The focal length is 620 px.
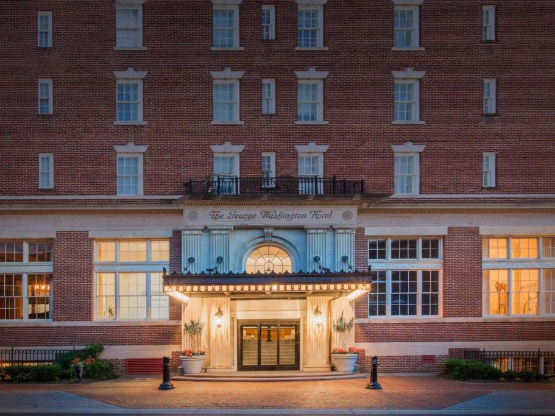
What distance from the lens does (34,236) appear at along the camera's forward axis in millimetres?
27180

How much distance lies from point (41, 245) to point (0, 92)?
7044 mm

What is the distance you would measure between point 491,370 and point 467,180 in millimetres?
8298

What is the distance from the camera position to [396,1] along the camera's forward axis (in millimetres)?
28035

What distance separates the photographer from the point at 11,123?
2741 cm

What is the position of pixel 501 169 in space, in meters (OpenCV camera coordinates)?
(10.09, -1.73, 28.16)

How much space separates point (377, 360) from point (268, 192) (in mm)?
8419

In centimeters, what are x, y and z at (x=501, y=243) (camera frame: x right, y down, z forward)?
(1018, 161, 2849)

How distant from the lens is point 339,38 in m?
28.0

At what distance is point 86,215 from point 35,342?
5.93 m

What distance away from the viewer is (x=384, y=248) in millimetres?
28103

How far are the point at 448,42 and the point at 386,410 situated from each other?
55.1 feet

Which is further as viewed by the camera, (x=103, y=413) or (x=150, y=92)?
(x=150, y=92)

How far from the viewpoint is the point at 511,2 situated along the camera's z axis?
28265 millimetres

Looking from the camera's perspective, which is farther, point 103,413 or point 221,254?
point 221,254

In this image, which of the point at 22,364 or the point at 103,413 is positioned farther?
the point at 22,364

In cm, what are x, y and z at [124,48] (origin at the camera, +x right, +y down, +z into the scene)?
(-681, -711, 2752)

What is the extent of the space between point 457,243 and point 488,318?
142 inches

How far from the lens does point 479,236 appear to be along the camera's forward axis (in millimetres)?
27969

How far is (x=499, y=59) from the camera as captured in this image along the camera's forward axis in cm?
2825

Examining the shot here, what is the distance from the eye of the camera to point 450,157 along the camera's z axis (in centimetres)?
2808
